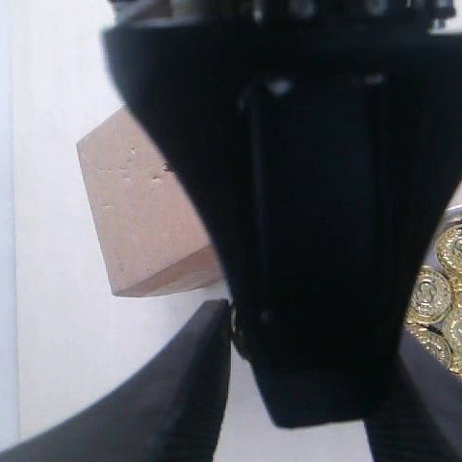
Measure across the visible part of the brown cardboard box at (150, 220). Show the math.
True span ≈ 14.8 cm
Edge pixels: (122, 109), (169, 292)
Span in the image = √((169 − 122)² + (292 − 109)²) = 189 px
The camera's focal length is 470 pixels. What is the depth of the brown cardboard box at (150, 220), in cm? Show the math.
Distance = focal length × true span / span in the image = 470 × 14.8 / 189 = 36.8 cm
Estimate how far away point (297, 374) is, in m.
0.08
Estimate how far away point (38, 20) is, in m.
0.61
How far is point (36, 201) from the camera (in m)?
0.58
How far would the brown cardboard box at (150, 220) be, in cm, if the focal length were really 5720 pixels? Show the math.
Distance = focal length × true span / span in the image = 5720 × 14.8 / 189 = 447.9 cm
